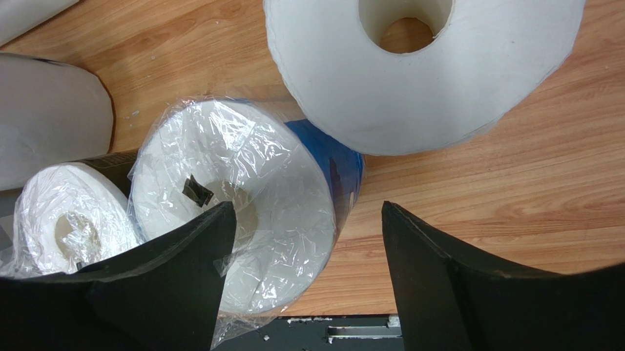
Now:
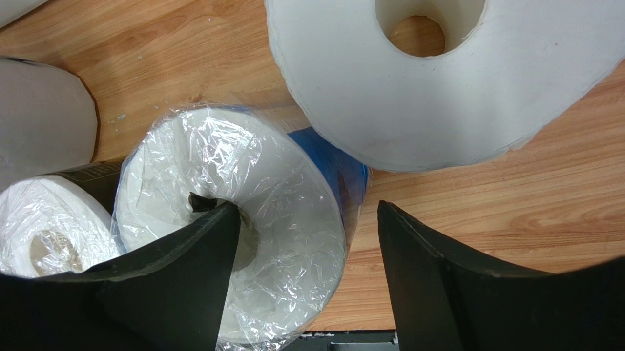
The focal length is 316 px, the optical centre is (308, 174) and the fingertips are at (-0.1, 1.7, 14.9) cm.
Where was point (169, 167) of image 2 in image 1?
[178, 155]
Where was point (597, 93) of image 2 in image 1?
[575, 89]
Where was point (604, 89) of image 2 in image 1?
[581, 86]
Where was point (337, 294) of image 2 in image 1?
[334, 279]
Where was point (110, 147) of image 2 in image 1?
[124, 142]
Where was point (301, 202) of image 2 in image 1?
[296, 187]
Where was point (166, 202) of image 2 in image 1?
[175, 186]
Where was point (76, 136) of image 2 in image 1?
[95, 130]
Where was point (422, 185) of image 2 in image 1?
[414, 175]
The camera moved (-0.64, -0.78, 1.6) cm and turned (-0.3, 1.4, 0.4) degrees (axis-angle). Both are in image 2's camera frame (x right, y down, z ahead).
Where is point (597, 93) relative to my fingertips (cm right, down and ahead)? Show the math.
In image 1: (575, 89)
Lens distortion: small
Corrected for the turn = (575, 89) rotated by (0.3, -1.4, -0.4) degrees = (562, 87)
Shift in x = 562 - 597 = -35 px
Pixels from centre = 562 - 308 = 254 px
Depth = (focal length * move right - pixels from centre * move ahead) / shift = (316 * (-0.64) - 254 * 1.6) / (-35) = (-202.24 - 406.4) / (-35) = -608.64 / (-35) = 17.4 cm
Right of the camera ~ 16.2 cm
Down from the camera ~ -4.5 cm
Offset = (right, down, depth) - fingertips = (16.2, -4.5, 17.4) - (-0.1, 1.7, 14.9) = (16.3, -6.2, 2.5) cm
Would the fingertips close on that exact spot? no
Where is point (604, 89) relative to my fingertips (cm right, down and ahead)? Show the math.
In image 1: (581, 86)
Lens distortion: small
Corrected for the turn = (581, 86) rotated by (0.3, -1.4, -0.4) degrees = (568, 84)
Shift in x = 568 - 604 = -36 px
Pixels from centre = 568 - 308 = 260 px
Depth = (focal length * move right - pixels from centre * move ahead) / shift = (316 * (-0.64) - 260 * 1.6) / (-36) = (-202.24 - 416) / (-36) = -618.24 / (-36) = 17.2 cm
Right of the camera ~ 16.3 cm
Down from the camera ~ -4.7 cm
Offset = (right, down, depth) - fingertips = (16.3, -4.7, 17.2) - (-0.1, 1.7, 14.9) = (16.4, -6.4, 2.3) cm
Would the fingertips close on that exact spot? no
